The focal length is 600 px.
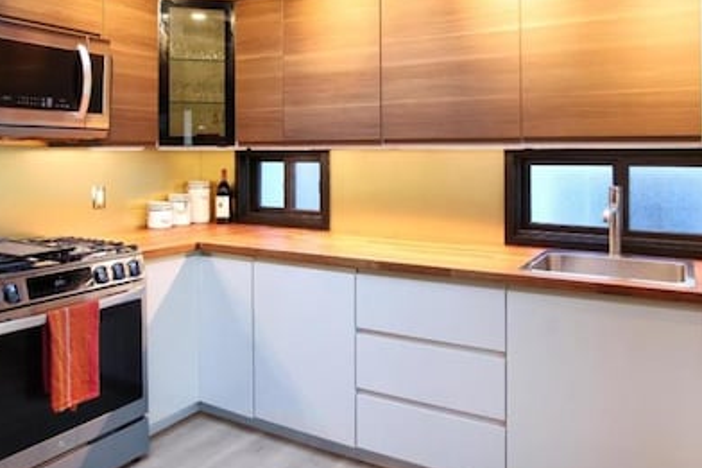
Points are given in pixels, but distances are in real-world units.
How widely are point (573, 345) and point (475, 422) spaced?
0.49 meters

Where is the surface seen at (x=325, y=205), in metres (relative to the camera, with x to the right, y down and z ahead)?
(-0.14, -0.16, 3.27)

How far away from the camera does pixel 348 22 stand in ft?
9.02

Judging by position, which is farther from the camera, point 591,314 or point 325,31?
point 325,31

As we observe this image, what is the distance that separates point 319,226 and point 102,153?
1.18 m

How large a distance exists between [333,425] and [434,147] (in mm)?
1266

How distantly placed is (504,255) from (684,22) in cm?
106

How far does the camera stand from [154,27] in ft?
9.65

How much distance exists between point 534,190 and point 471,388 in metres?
0.97

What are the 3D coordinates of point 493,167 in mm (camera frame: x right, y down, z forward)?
(653, -305, 2753)

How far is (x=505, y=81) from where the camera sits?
2.37 m

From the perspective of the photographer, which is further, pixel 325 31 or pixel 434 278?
pixel 325 31

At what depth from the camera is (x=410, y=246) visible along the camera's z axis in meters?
2.72

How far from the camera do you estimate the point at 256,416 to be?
2.82m

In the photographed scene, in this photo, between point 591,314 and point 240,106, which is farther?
point 240,106

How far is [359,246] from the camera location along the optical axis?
2721 mm

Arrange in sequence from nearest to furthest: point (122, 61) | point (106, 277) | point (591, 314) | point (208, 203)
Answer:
point (591, 314) → point (106, 277) → point (122, 61) → point (208, 203)

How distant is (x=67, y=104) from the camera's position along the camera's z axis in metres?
2.51

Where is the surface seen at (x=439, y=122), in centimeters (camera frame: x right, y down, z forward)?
(38, -47, 255)

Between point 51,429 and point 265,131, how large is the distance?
1.62 m

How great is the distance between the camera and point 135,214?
3.30m

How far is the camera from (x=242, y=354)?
2.82 metres

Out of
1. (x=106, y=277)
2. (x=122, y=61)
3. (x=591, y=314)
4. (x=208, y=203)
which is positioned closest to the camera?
(x=591, y=314)
